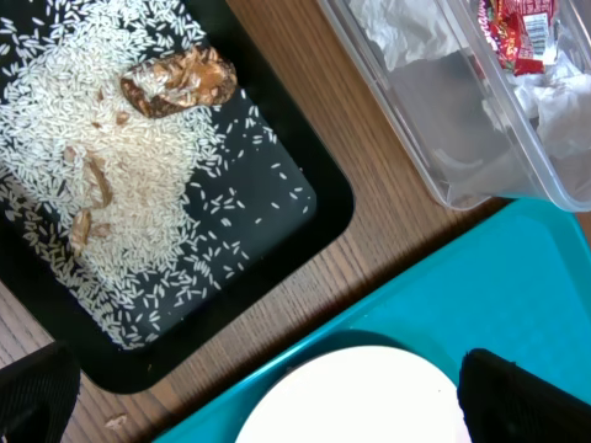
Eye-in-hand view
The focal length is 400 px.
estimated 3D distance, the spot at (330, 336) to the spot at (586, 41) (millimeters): 302
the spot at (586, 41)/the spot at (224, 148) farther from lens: spot at (586, 41)
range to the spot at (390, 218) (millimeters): 299
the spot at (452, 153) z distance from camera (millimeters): 285
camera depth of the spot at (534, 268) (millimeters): 335
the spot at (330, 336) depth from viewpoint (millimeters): 290
